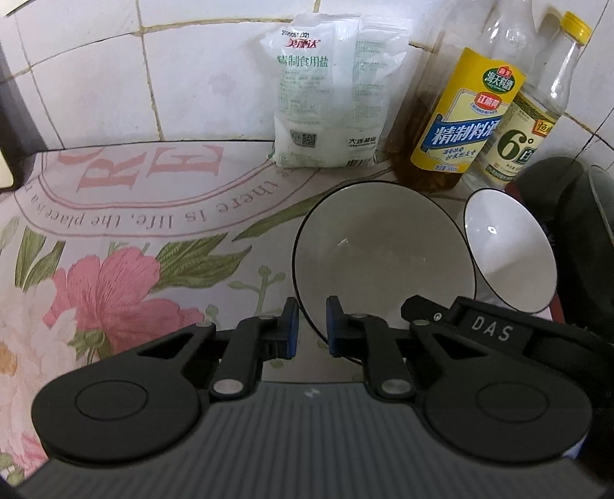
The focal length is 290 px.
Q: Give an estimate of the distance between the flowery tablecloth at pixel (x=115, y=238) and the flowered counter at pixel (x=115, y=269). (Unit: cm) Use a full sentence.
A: The estimated distance from the flowered counter at pixel (x=115, y=269) to the flowery tablecloth at pixel (x=115, y=238) is 3.0 centimeters.
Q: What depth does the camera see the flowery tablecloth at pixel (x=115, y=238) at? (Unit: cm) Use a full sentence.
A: Looking through the camera, the flowery tablecloth at pixel (x=115, y=238) is about 20.8 centimeters away.
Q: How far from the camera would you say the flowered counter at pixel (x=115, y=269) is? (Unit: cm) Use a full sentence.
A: The camera sees the flowered counter at pixel (x=115, y=269) at a depth of 19.5 centimeters.
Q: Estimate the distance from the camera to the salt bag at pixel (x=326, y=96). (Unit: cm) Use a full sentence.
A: The camera depth at the salt bag at pixel (x=326, y=96) is 20.9 centimeters.
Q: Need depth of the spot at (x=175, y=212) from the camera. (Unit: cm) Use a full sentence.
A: The estimated depth of the spot at (x=175, y=212) from the camera is 23.1 centimeters.
